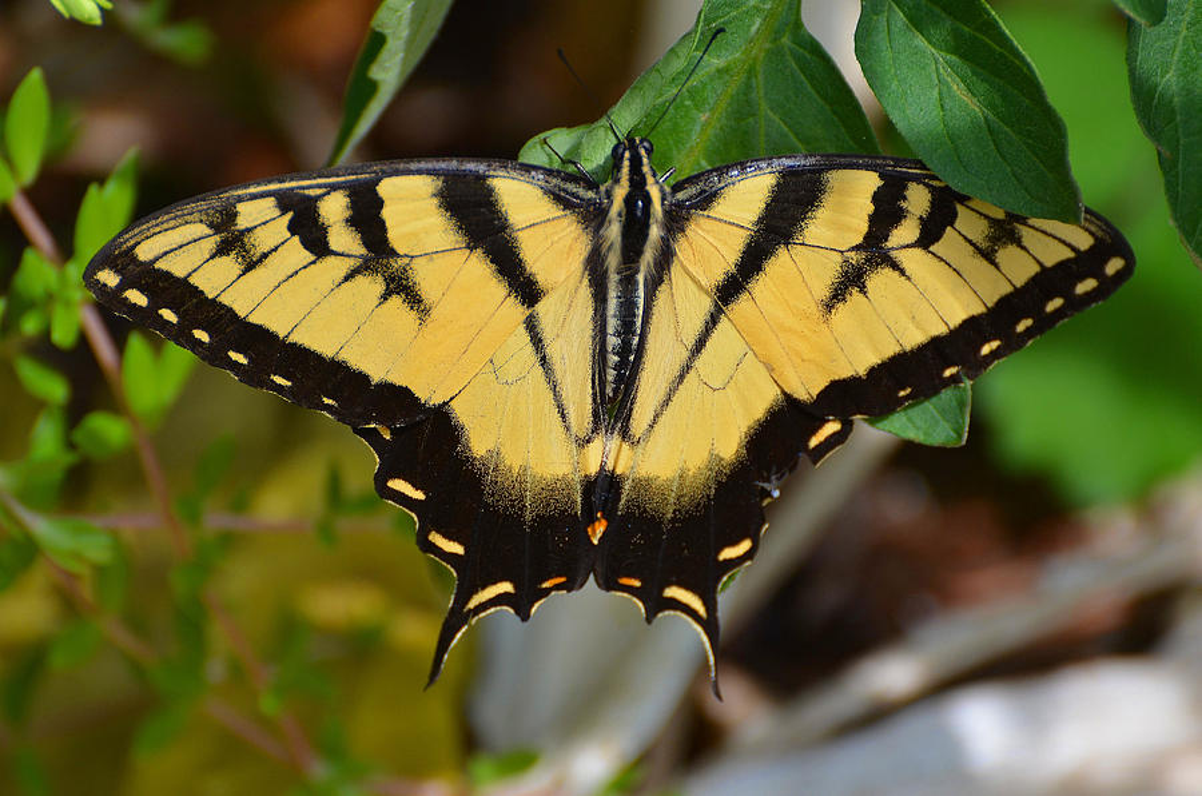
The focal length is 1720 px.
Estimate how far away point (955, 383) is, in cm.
14.5
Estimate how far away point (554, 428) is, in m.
0.171
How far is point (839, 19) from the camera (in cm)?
19.3
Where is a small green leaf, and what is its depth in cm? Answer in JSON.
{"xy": [106, 209], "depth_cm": 15.1}
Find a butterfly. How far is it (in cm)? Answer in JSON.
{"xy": [597, 343], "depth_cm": 17.0}
